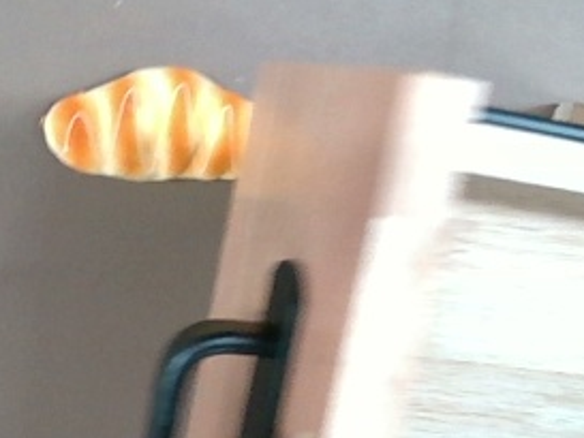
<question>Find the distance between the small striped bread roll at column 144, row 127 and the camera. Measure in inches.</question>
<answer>17.4 inches.</answer>
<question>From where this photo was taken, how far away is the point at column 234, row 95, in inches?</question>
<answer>18.5 inches.</answer>
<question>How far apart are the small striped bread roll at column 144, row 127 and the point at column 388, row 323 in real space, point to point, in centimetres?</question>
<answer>27.8 centimetres.</answer>
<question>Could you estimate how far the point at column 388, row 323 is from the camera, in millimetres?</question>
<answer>194 millimetres.</answer>
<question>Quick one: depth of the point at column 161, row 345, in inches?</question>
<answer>19.8 inches.</answer>
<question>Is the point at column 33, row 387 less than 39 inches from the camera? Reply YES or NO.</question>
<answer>YES.</answer>
